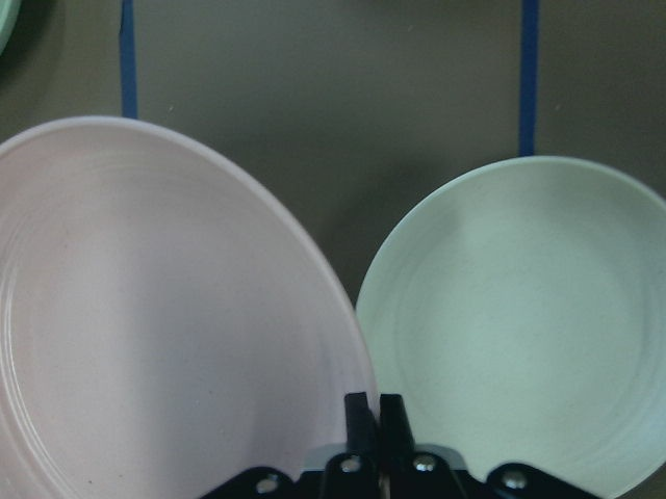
Of point column 88, row 206 and point column 612, row 35, which has the smaller depth?
Point column 88, row 206.
How far apart, point to point, are point column 612, row 35 and point column 325, row 115? A rough figure will do.
17 cm.
In three-dimensional space, how far apart are point column 559, row 119 and point column 79, row 290? A rough figure will do.
27 cm.
Estimate how far from the lens point column 79, row 290 is. A rough figure will do.
19 cm.
What's the z-distance of point column 545, row 385 from the camera? A rough figure will do.
27 cm.
depth of point column 325, row 115
A rough figure will do.
29 cm.
distance from point column 545, row 385 to point column 88, row 206? A rough figure will do.
25 cm.
From where this photo was taken, how far away is point column 559, row 119? A rough figure will do.
28 cm.
